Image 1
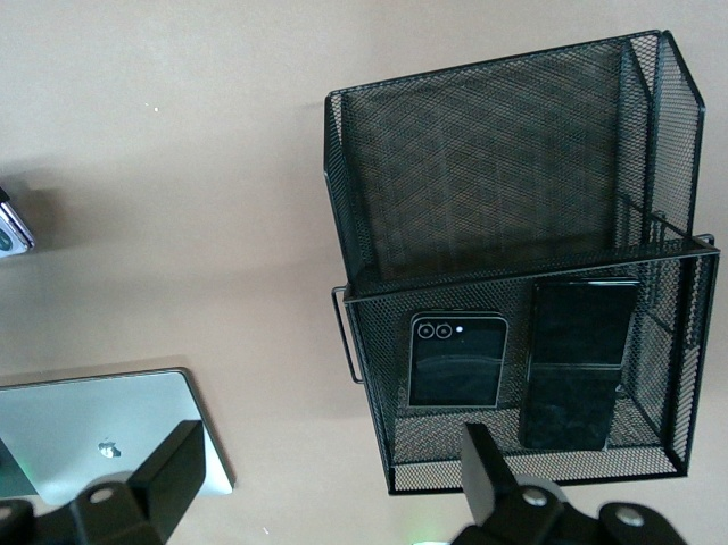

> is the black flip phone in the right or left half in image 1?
Right.
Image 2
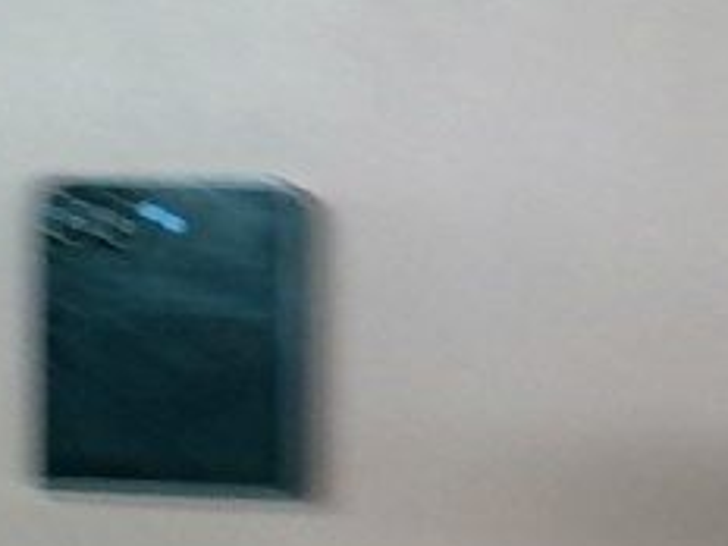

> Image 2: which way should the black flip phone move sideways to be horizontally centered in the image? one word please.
Right.
